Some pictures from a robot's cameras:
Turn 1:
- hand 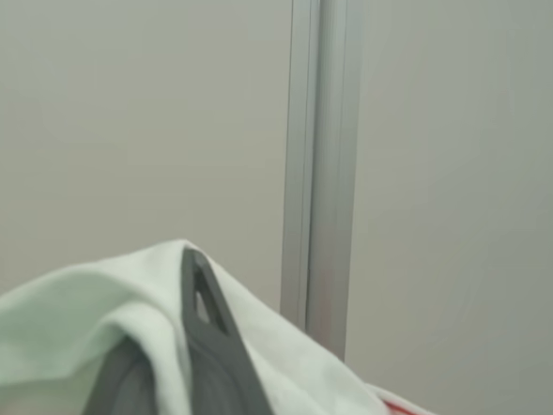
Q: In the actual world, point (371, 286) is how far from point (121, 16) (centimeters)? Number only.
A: 32.4
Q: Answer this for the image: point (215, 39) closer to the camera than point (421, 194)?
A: Yes.
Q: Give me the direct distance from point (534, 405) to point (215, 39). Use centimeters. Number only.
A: 51.6
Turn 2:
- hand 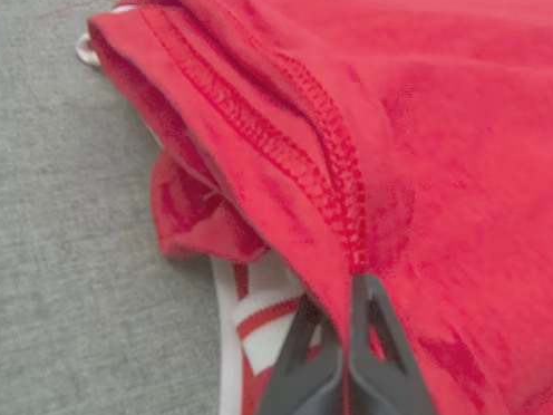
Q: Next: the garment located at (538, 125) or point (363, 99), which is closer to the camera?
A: point (363, 99)
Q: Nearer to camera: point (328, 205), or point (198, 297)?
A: point (328, 205)
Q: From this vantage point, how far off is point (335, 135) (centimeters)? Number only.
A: 10.4
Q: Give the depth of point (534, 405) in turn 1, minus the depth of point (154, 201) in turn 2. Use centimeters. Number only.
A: 41.4
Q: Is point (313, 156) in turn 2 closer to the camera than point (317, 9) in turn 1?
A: Yes.
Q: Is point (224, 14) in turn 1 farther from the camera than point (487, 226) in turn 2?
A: Yes.
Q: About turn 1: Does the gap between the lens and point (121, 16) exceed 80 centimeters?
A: No.
